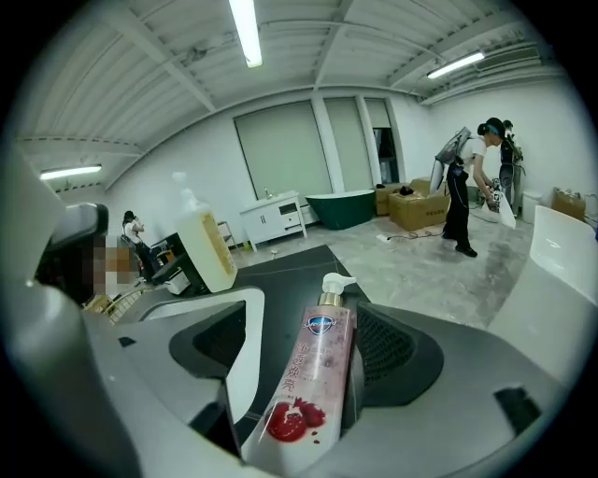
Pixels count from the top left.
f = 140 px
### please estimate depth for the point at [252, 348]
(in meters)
Roughly 0.183 m.

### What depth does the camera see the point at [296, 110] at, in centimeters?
It's roughly 226.6 cm from the lens.

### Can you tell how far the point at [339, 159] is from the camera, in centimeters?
The camera is 267.8 cm from the point at [339, 159].

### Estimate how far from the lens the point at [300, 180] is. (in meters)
About 2.730 m.

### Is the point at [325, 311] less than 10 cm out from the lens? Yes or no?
no

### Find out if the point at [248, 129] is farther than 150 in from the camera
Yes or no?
no

